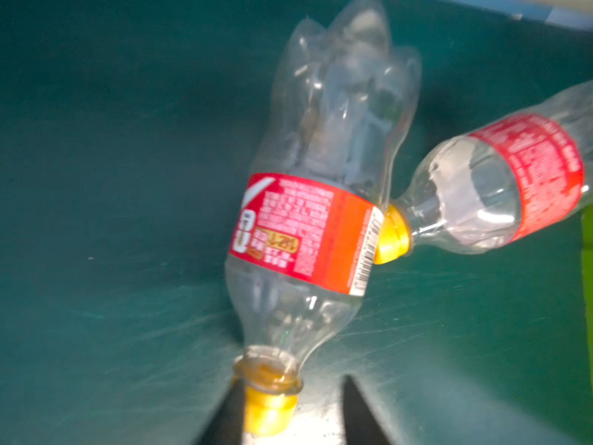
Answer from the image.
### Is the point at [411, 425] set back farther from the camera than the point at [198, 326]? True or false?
True

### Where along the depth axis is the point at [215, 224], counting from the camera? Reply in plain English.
The distance from the camera to the point at [215, 224] comes out to 5.2 inches.

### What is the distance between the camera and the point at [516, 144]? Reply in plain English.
The distance between the lens and the point at [516, 144] is 4.7 inches.

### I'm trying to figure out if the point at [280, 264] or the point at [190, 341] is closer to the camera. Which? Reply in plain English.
In the comparison between the point at [280, 264] and the point at [190, 341], the closer to the camera is the point at [280, 264].

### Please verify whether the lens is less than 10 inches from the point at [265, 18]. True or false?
True

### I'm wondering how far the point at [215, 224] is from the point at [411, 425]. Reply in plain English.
The point at [411, 425] and the point at [215, 224] sit about 7.0 inches from each other.

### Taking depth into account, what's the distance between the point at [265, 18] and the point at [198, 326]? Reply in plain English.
From the point at [265, 18] to the point at [198, 326] it is 6.3 inches.

